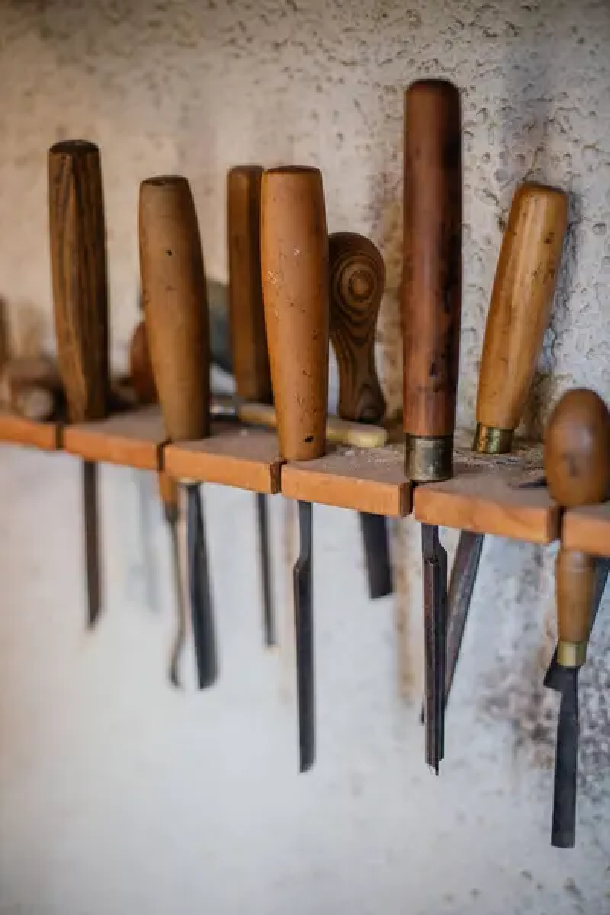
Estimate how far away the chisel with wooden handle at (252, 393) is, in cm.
64.6
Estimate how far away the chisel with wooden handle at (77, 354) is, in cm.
66.0
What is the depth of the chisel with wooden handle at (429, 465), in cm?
53.5
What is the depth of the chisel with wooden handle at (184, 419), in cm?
61.7
